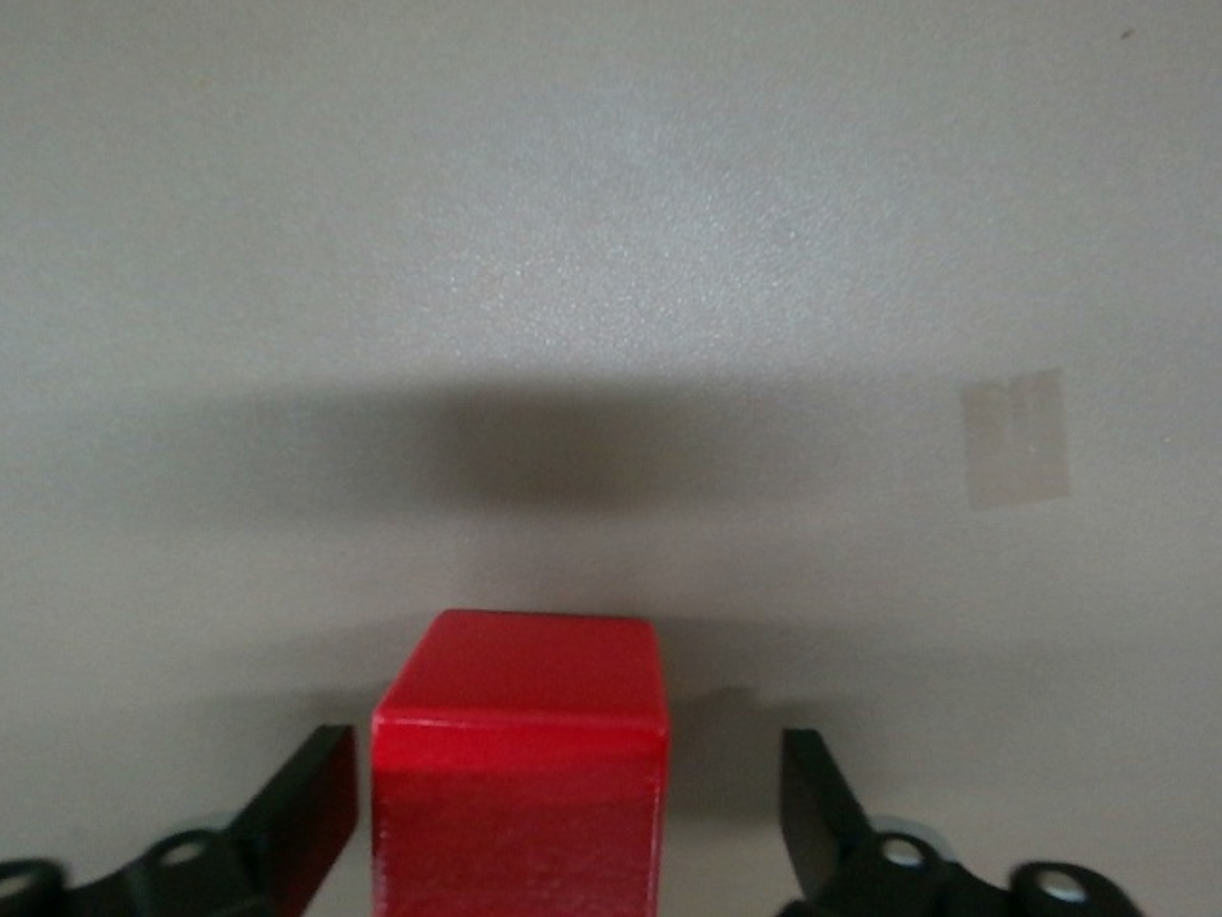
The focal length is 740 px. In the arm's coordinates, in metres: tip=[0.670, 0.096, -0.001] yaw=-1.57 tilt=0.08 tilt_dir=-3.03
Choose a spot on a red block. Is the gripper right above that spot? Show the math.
Red block: at (524, 730)
Going straight down, the gripper lands at: (570, 746)
Gap right in the image ≈ -0.004 m
Gap up in the image ≈ 0.027 m
Image right, in the arm's axes = (cos(yaw), sin(yaw)) = (cos(-1.57), sin(-1.57)) = (0.001, -1.000)
Image up, in the arm's axes = (-sin(yaw), cos(yaw)) = (1.000, 0.001)
Move = gap right × image right + gap up × image up = -0.004 × (0.001, -1.000) + 0.027 × (1.000, 0.001) = (0.027, 0.004) m
Target = tip + move = (0.670, 0.096) + (0.027, 0.004) = (0.697, 0.100) m
Length of the move = √(0.027² + 0.004²) = 0.027 m
Lined up (within 0.02 m)? 0.027 ≥ 0.02, so no
